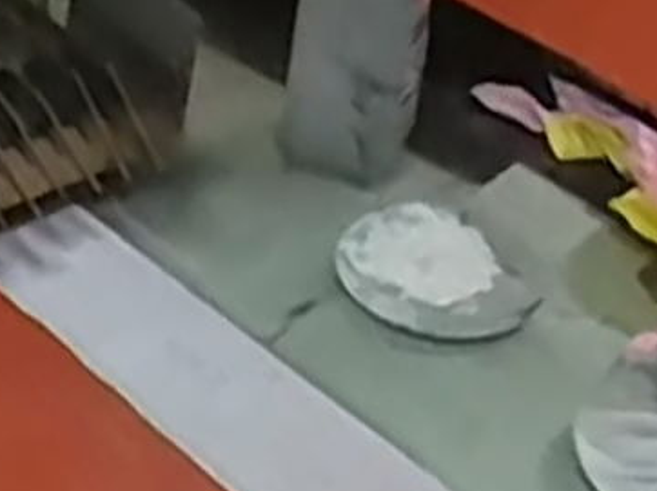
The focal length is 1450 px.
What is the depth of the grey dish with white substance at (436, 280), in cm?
59.6
